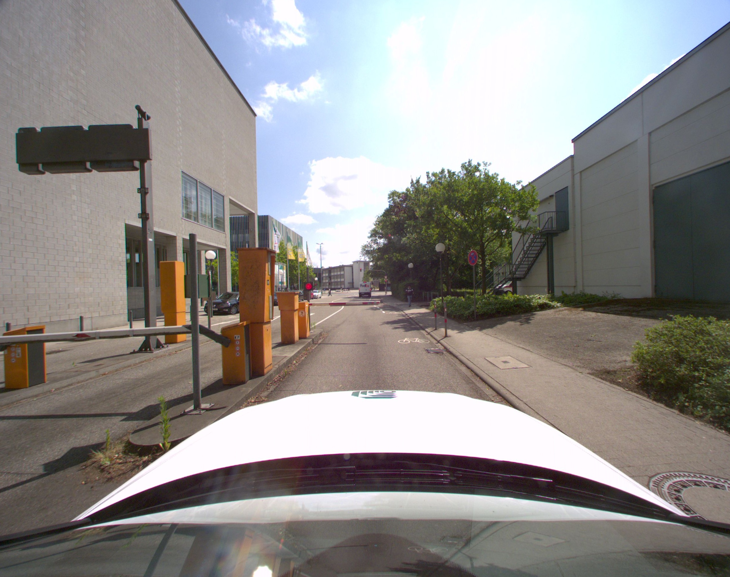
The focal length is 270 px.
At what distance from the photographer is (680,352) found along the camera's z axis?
134 inches

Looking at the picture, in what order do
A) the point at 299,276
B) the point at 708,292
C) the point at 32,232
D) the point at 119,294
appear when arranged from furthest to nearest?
the point at 299,276
the point at 119,294
the point at 32,232
the point at 708,292

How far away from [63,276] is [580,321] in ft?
58.7

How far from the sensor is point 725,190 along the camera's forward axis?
8.22 meters

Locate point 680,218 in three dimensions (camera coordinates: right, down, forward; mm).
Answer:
(10687, -2332, 9405)

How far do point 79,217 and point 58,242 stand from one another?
1328mm

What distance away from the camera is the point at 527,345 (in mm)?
6323

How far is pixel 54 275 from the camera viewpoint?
999cm

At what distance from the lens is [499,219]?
37.9 feet

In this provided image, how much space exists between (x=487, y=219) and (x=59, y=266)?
17.2 meters

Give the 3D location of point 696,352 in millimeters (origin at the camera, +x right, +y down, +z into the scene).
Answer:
(3966, 788, 3317)

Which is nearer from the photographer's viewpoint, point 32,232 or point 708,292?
point 708,292

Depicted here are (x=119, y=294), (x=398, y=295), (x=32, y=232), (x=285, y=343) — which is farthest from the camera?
(x=398, y=295)

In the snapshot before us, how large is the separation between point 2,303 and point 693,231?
22.4 m

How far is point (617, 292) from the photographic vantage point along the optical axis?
11.9 m

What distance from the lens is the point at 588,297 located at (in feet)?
35.8

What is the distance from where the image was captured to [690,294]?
9.17 m

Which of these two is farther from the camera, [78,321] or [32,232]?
[78,321]

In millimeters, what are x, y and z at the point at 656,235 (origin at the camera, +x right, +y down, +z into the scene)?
(10676, -1895, 10190)

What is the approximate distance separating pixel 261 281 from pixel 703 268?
13.2m

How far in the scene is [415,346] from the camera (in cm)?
714

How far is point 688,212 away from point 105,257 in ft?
73.5

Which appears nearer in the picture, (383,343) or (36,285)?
(383,343)
